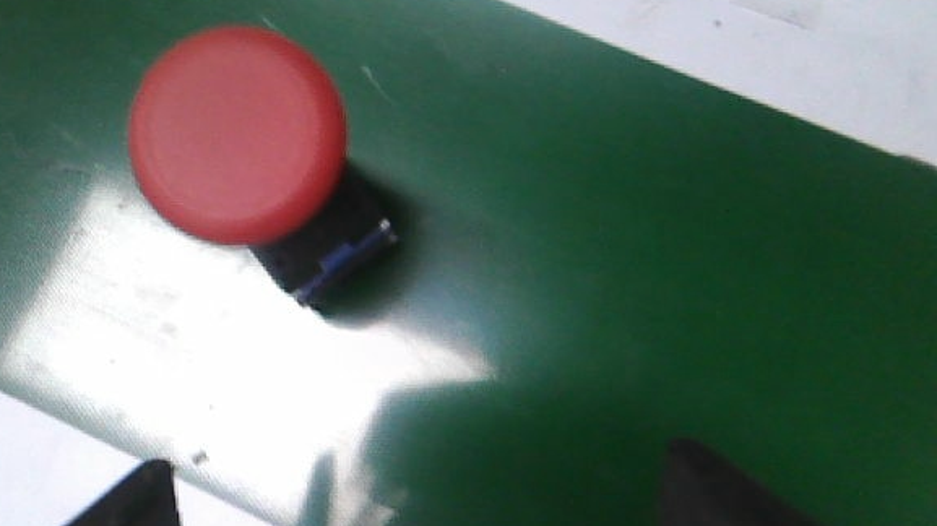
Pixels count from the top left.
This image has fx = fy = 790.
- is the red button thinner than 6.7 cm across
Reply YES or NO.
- YES
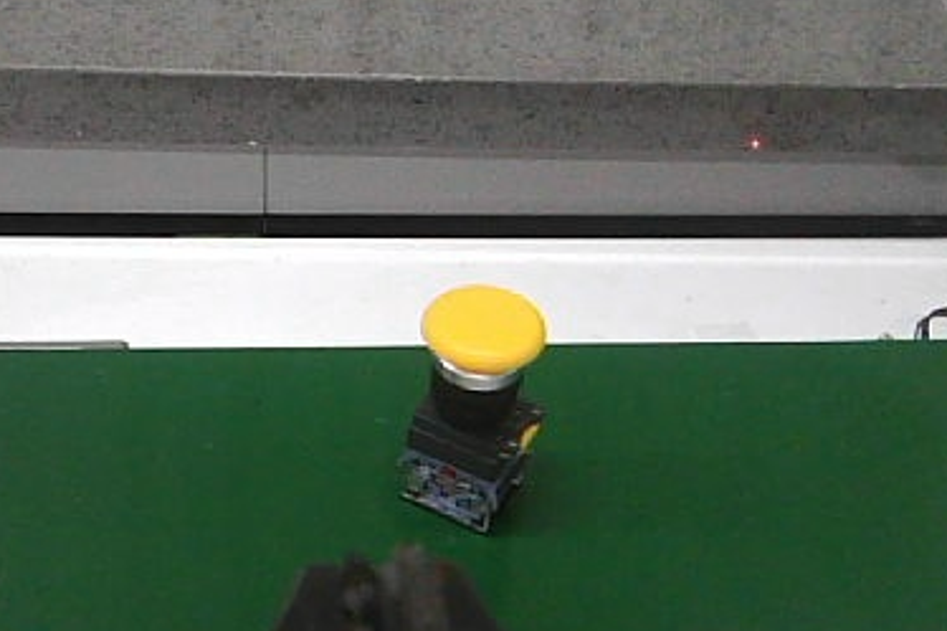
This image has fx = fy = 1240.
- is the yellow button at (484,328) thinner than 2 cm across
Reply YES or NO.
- NO
